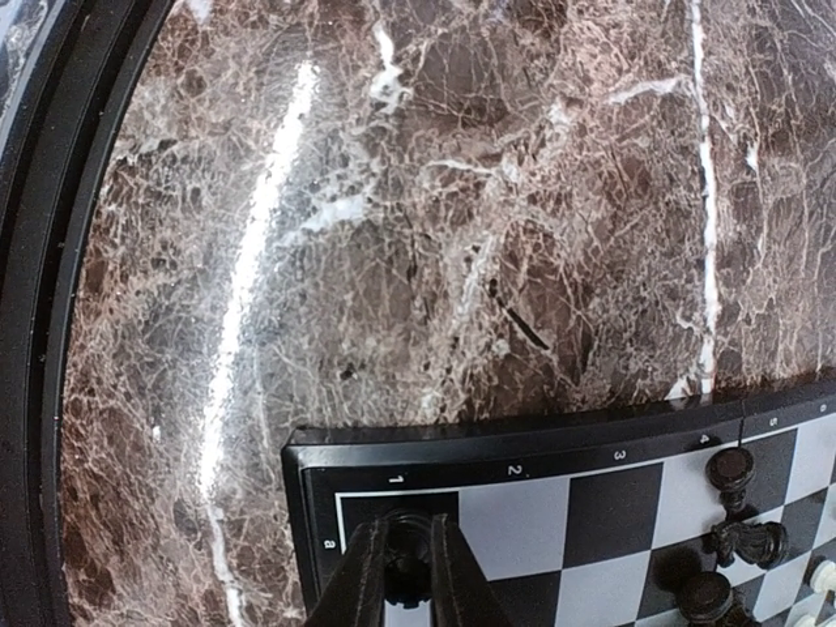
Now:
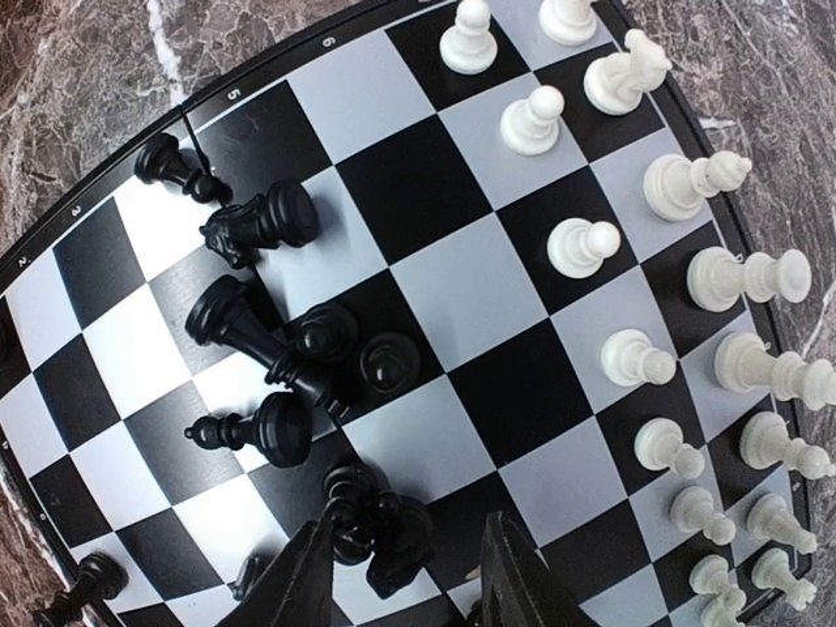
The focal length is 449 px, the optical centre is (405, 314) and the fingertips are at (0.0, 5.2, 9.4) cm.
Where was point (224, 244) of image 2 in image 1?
[730, 551]
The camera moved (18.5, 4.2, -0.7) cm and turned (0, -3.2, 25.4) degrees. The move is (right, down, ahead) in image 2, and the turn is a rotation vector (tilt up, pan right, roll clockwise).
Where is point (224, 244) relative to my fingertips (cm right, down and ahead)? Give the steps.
In image 1: (730, 551)
Lens distortion: too large to triangulate
Estimated depth ≈ 10.9 cm
Right of the camera ≈ -4.7 cm
Down from the camera ≈ -1.8 cm
Offset = (right, down, depth) - fingertips = (-4.7, -1.8, 10.9) - (0.0, 5.2, 9.4) = (-4.7, -7.0, 1.5) cm
Would the fingertips close on that exact spot? no
